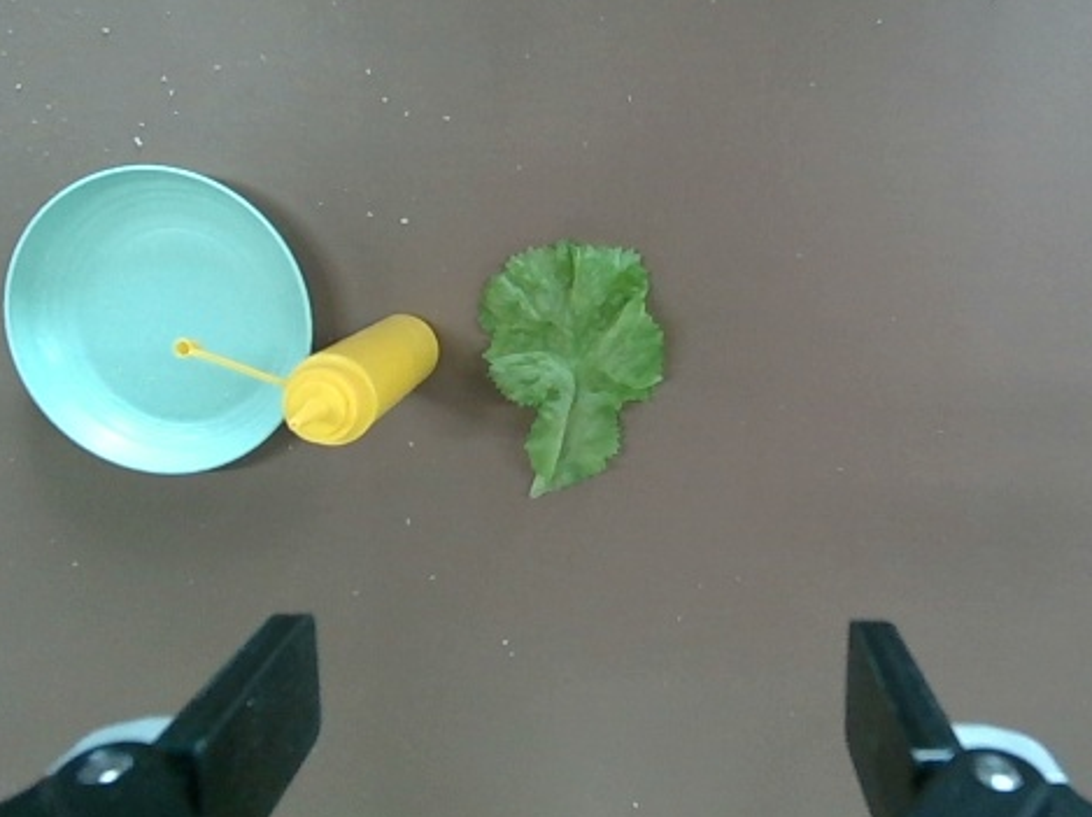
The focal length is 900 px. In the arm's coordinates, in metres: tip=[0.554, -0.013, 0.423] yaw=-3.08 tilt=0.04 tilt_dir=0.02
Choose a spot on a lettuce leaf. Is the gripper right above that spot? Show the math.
Lettuce leaf: pixel (576, 350)
Spot straight below the gripper: (651, 332)
Gap right in the image ≈ -0.048 m
Gap up in the image ≈ -0.011 m
Image right, in the arm's axes = (cos(yaw), sin(yaw)) = (cos(-3.08), sin(-3.08)) = (-0.998, -0.062)
Image up, in the arm's axes = (-sin(yaw), cos(yaw)) = (0.062, -0.998)
Move = gap right × image right + gap up × image up = -0.048 × (-0.998, -0.062) + (-0.011) × (0.062, -0.998) = (0.047, 0.014) m
Goal = tip + move = (0.554, -0.013) + (0.047, 0.014) = (0.601, 0.001) m
Length of the move = √(0.047² + 0.014²) = 0.049 m
Lined up (within 0.02 m)? 0.049 ≥ 0.02, so no
